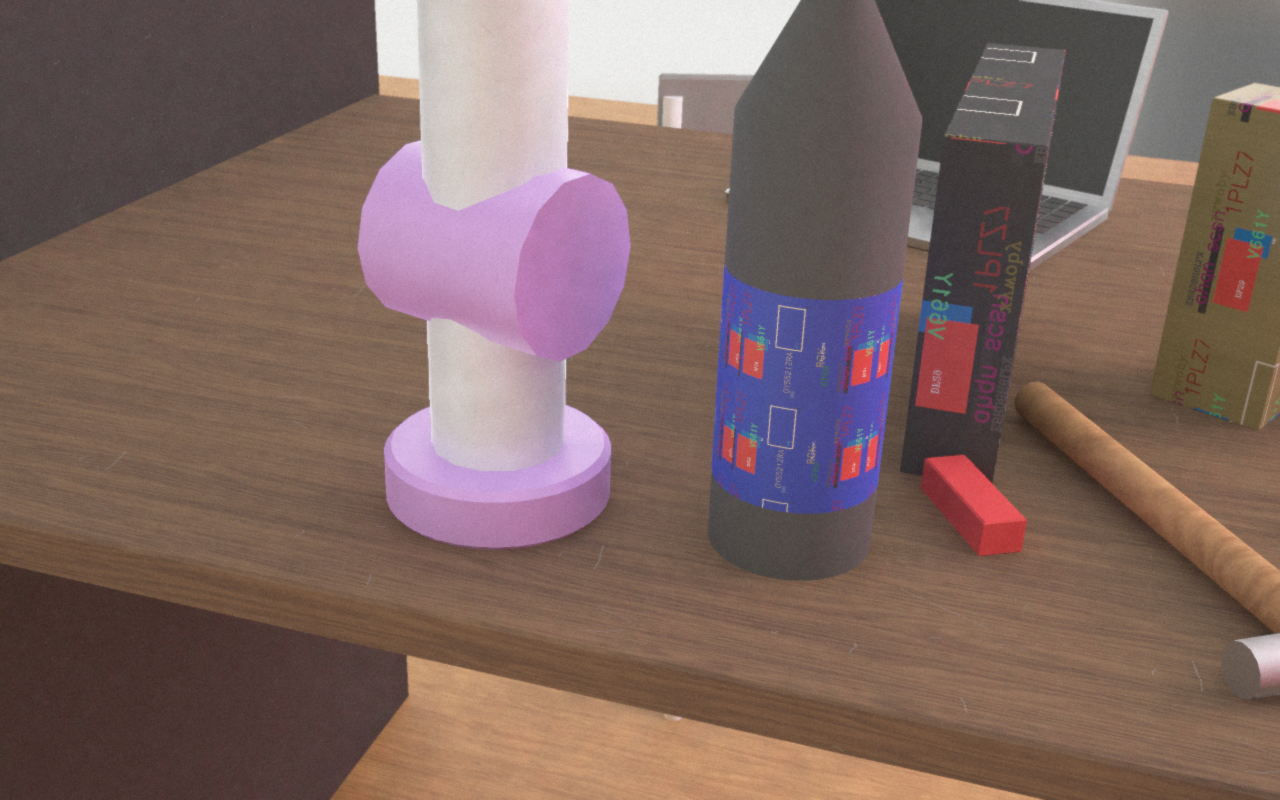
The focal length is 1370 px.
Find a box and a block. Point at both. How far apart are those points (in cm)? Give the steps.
Box: at (981, 256), depth ≈ 75.0 cm
Block: at (973, 505), depth ≈ 74.1 cm
Gap in the image plane ≈ 13.6 cm
Depth gap = 75.0 − 74.1 = 0.9 cm
Straight-line distance = √(gap in the image plane² + depth gap²) = √(13.6² + 0.9²) = 13.6 cm
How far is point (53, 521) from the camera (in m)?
0.735
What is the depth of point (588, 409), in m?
0.881
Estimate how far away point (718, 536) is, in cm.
72.5
